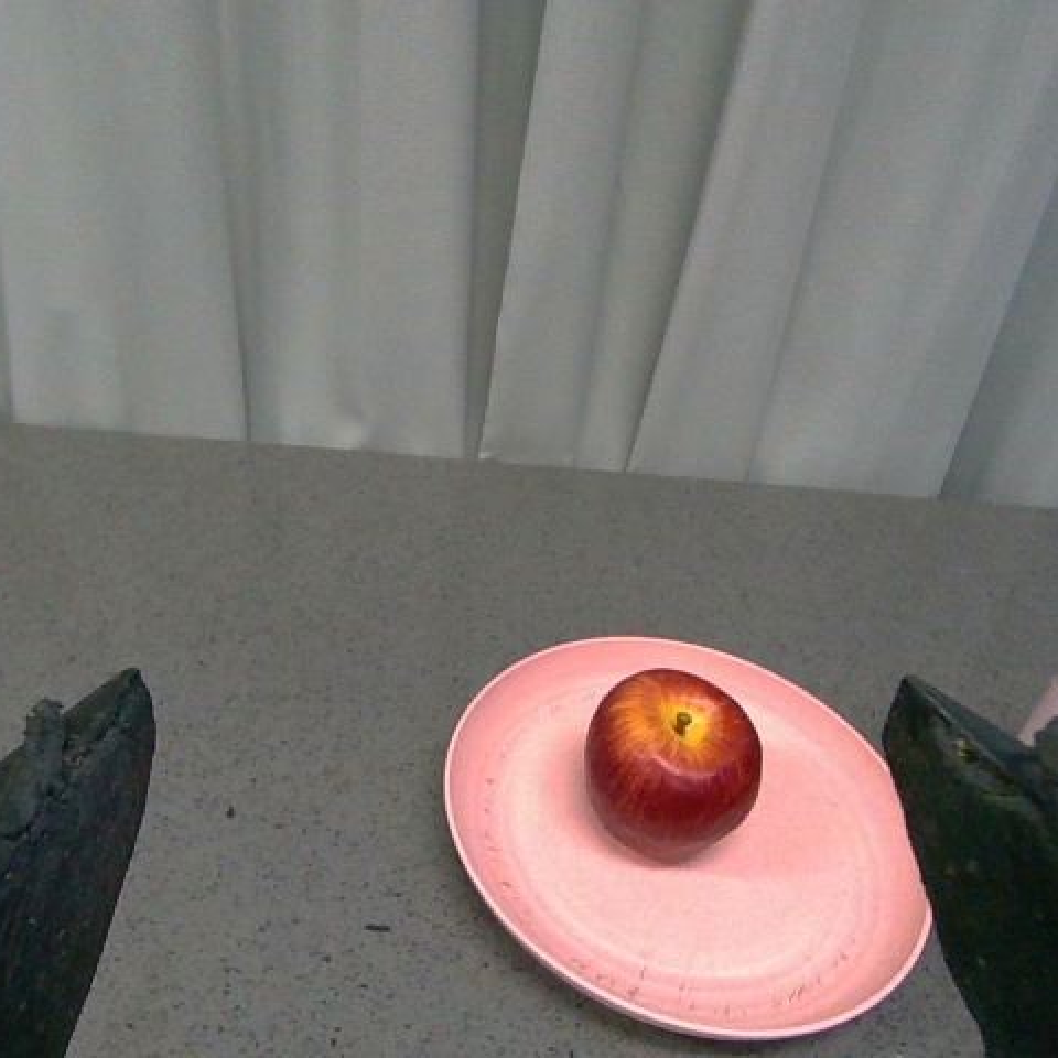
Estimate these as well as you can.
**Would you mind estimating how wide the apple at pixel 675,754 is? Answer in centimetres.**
7.7

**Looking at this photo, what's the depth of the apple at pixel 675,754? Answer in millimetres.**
380

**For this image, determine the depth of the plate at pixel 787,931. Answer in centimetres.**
38.6

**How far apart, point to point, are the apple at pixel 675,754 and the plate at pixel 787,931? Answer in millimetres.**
96

